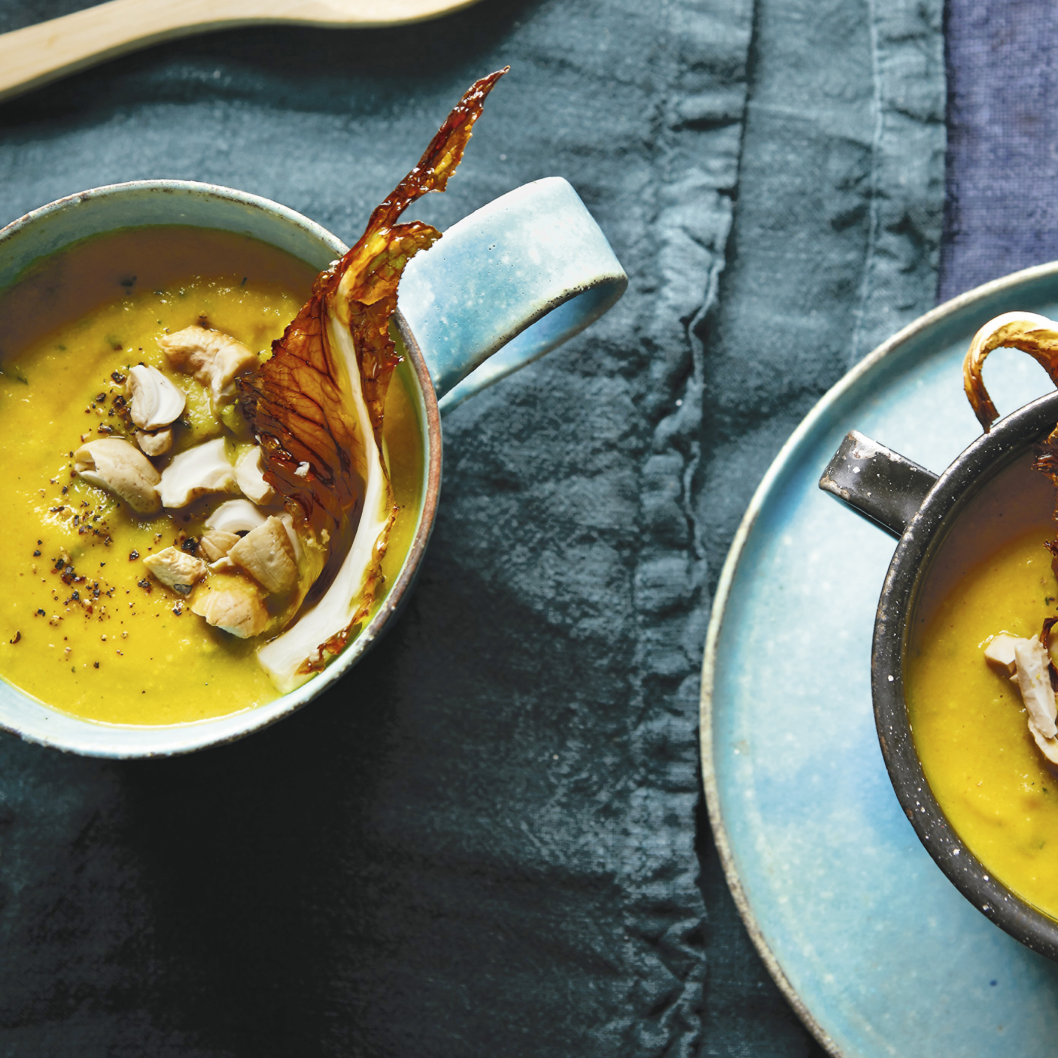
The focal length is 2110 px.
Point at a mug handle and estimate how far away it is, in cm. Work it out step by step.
Location: (507, 286)
Edge pixels: (423, 357), (593, 219)
Apparent size = sqrt((593 - 423)**2 + (357 - 219)**2) = 219 px
Actual size ~ 4.0 cm
Distance from the camera = focal length * actual size / apparent size = 2110 * 4.0 / 219 = 38.5 cm
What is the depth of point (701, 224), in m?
0.454
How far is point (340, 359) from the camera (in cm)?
37.5
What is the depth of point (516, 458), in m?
0.446
